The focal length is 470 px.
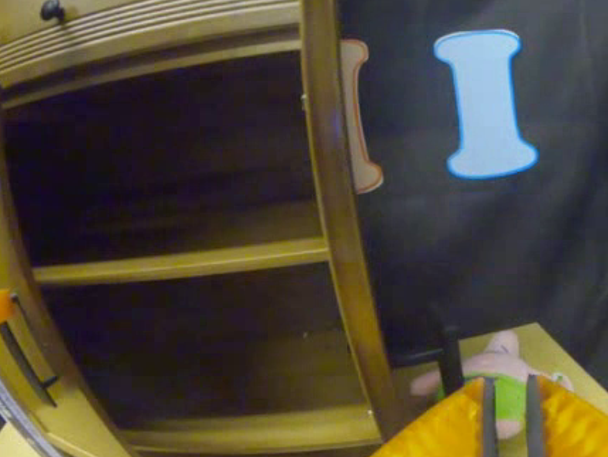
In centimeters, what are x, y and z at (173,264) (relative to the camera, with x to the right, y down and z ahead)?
(-12.9, 3.9, 42.6)

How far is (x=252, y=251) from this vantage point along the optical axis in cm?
43.0

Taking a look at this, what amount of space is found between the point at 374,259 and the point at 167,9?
635 mm

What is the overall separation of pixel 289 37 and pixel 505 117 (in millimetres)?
546

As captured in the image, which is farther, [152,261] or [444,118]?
[444,118]

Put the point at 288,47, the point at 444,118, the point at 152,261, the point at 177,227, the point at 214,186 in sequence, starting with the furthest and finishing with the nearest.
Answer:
the point at 444,118 > the point at 214,186 > the point at 177,227 > the point at 152,261 > the point at 288,47

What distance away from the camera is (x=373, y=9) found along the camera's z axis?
72.0cm

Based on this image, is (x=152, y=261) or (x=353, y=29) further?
(x=353, y=29)

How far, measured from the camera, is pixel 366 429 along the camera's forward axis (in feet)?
1.552

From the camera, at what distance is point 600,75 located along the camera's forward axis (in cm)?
67.0

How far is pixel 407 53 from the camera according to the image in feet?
2.404

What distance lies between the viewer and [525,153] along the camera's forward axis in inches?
29.26

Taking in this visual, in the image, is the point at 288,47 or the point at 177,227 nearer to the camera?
the point at 288,47

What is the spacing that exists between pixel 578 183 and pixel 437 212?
0.946 ft

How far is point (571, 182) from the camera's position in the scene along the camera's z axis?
29.30 inches

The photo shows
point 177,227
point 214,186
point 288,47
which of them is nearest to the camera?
point 288,47

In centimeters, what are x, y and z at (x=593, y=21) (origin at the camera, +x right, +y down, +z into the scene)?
(51.5, -45.7, 64.8)

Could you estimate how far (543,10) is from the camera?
2.181 feet

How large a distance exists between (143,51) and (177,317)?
56.1 cm

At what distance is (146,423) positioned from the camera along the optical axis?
1.783 feet

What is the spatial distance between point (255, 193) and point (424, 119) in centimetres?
34.2

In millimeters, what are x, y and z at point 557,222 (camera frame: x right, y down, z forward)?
(485, -9, 773)

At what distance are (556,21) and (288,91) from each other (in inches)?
20.86
